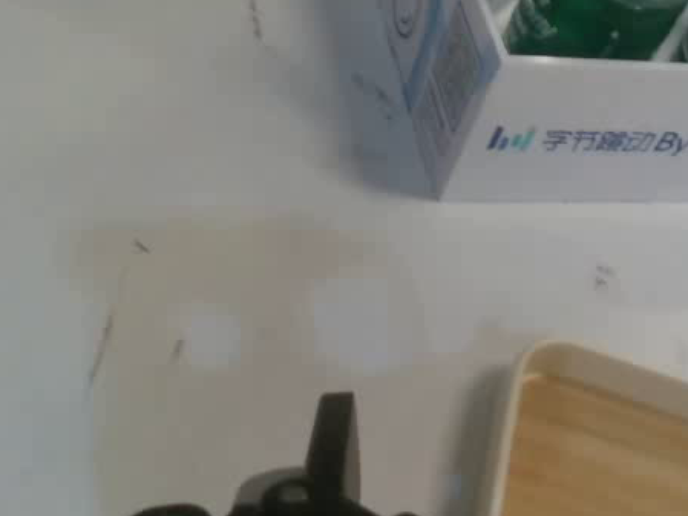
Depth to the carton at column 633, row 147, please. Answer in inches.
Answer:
14.9 inches
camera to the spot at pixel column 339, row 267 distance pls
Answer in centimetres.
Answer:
35.3 centimetres
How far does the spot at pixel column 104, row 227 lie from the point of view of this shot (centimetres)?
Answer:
34.0 centimetres
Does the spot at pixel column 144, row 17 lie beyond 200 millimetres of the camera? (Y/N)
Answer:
Y
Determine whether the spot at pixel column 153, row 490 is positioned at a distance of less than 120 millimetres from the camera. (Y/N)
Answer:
N
